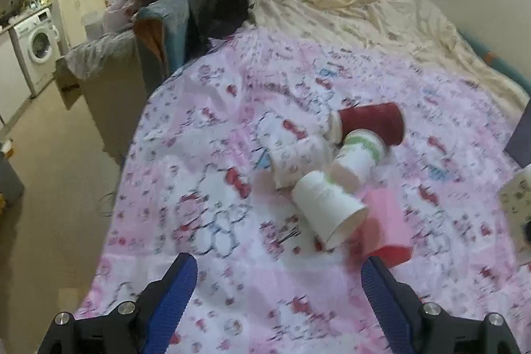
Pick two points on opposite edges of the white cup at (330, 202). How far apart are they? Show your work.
Actual span ≈ 5.5 cm
Edges: (309, 223), (343, 190)
Span in pixels = sqrt((343 - 309)^2 + (223 - 190)^2) = 47 px
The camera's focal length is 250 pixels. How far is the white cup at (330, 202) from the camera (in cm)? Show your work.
Distance from the camera = focal length * actual span / span in pixels = 250 * 5.5 / 47 = 29.3 cm
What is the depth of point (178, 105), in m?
0.407
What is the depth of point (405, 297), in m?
0.078
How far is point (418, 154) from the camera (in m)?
0.448
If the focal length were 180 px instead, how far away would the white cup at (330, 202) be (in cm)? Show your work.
Distance from the camera = focal length * actual span / span in pixels = 180 * 5.5 / 47 = 21.1 cm
